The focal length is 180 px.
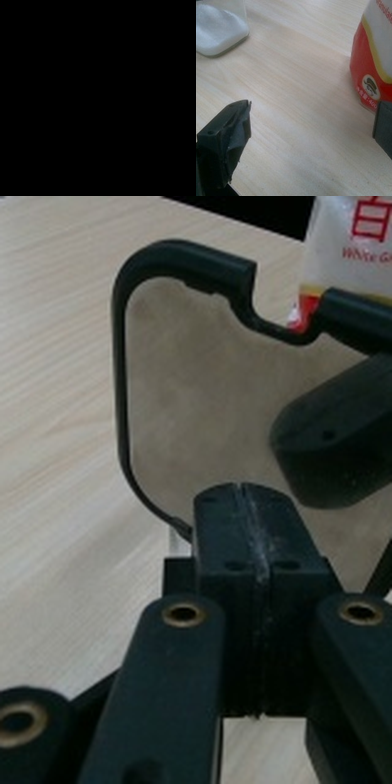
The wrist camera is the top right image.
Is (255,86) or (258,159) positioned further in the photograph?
(255,86)

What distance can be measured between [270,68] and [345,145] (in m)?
0.119

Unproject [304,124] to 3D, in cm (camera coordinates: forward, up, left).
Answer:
(16.8, -2.5, -1.0)

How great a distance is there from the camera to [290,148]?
15.4 centimetres

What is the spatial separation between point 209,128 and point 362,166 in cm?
12.7

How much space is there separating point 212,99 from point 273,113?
66 mm

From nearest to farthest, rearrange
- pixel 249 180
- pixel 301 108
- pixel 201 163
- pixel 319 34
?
pixel 201 163
pixel 249 180
pixel 301 108
pixel 319 34

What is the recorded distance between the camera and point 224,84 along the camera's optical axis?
195mm

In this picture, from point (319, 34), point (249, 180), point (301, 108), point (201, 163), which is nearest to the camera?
point (201, 163)

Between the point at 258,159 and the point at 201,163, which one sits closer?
the point at 201,163

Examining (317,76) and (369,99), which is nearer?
(369,99)

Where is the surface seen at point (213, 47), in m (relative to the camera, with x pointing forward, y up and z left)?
(0.207, 0.059, 0.094)

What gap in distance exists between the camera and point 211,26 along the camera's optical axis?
203 millimetres

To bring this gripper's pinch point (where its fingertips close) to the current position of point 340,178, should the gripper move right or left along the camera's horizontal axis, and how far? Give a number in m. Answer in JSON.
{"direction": "right", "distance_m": 0.027}

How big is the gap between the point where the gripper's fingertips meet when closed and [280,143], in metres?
0.059

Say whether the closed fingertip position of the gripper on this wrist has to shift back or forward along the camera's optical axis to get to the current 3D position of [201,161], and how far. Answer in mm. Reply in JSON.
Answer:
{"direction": "back", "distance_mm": 49}

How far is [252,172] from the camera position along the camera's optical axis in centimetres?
14.1

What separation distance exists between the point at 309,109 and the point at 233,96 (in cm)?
8.1

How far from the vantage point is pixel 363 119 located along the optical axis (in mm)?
173

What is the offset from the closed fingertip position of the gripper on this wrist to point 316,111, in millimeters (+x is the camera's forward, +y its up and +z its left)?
(65, -5, -13)

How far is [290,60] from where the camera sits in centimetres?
21.9

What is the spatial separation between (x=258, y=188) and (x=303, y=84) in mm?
111

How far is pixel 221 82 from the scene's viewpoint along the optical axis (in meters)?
0.197

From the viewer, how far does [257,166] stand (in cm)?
14.4

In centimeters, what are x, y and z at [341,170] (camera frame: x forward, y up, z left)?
(14.4, -5.9, -3.8)

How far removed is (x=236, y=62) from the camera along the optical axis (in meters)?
0.215

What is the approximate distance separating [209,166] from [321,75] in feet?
0.532
